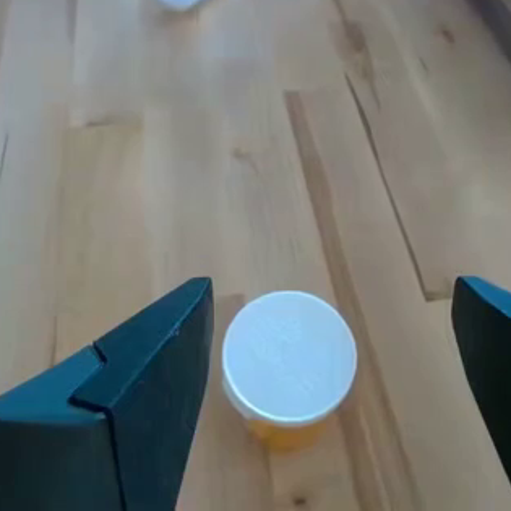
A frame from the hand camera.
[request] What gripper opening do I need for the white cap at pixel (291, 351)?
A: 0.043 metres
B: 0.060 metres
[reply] A
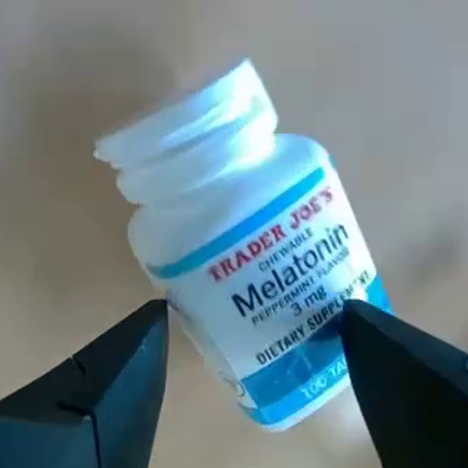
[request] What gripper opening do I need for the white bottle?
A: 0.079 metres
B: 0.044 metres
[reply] B
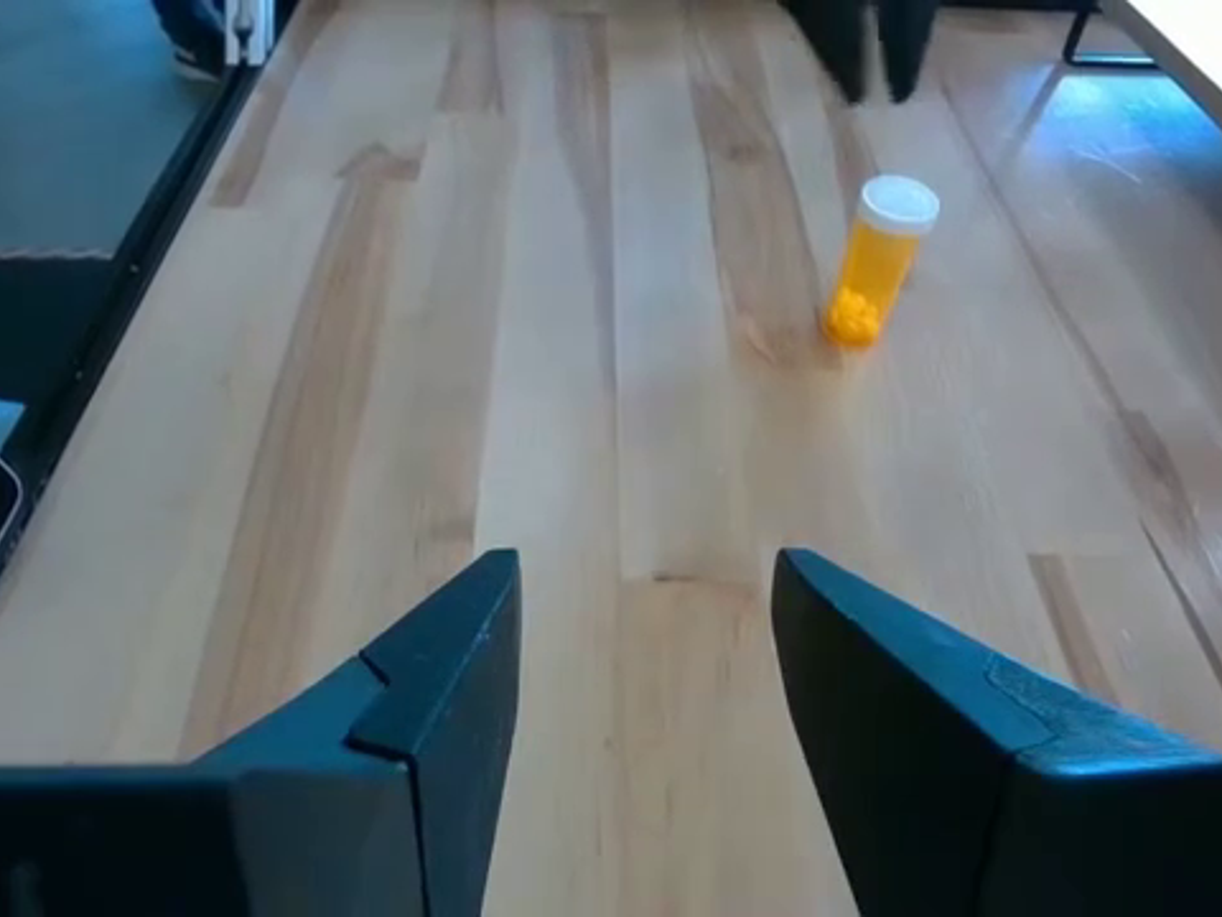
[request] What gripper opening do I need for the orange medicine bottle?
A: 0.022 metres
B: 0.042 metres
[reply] A
